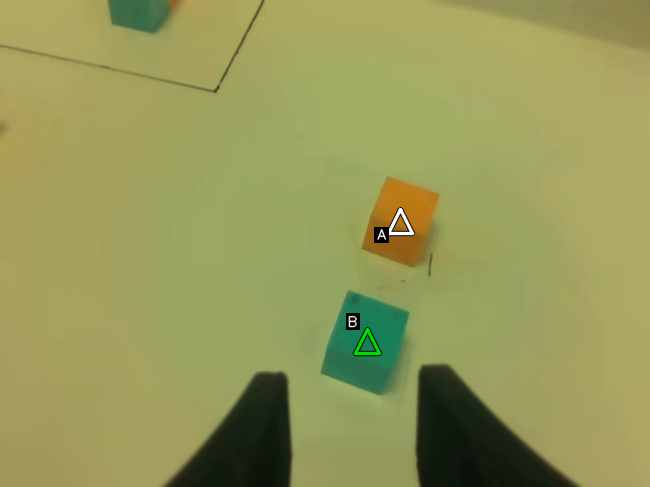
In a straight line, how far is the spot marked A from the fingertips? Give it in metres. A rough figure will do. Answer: 0.30m
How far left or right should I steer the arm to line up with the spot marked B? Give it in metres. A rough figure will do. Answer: right: 0.03m
